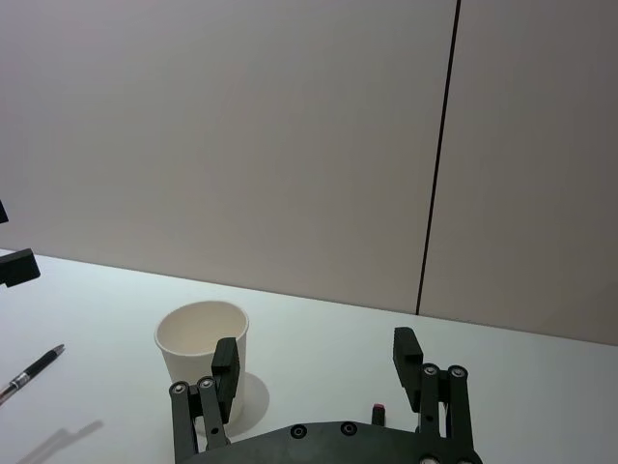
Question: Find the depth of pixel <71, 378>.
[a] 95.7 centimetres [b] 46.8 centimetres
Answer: [b]

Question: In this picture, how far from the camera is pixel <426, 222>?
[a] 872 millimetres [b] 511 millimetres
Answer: [b]

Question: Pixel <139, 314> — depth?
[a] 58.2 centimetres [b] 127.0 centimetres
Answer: [a]

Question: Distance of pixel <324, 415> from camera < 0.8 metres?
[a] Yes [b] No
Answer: [a]

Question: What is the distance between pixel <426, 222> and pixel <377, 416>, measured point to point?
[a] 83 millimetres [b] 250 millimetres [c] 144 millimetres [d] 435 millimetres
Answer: [b]

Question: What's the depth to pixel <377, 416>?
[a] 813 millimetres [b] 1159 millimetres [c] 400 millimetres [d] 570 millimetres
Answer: [c]

